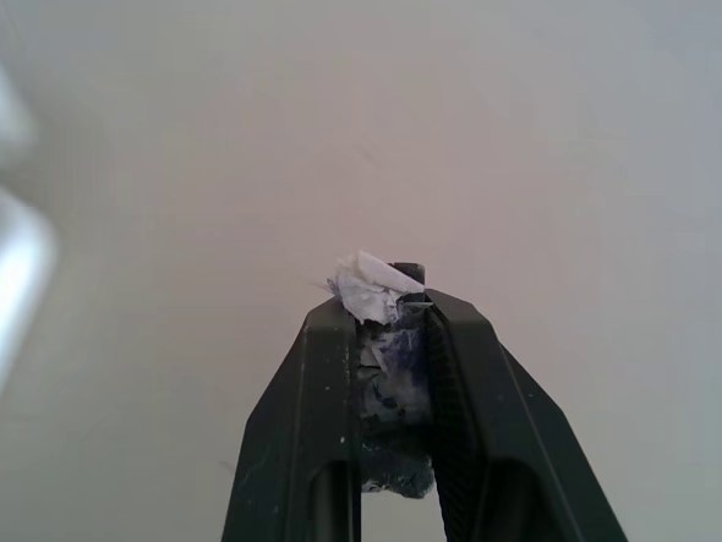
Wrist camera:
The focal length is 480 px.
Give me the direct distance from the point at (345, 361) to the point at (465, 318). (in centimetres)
Close to 2.2 cm.
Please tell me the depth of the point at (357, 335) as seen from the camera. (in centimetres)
Maybe 8.3 cm.
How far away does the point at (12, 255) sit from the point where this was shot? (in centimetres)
Roughly 12.9 cm.
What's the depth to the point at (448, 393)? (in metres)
Depth: 0.070 m.
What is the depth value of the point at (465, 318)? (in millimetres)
Estimated at 78 mm.
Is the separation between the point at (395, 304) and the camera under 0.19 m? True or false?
True.
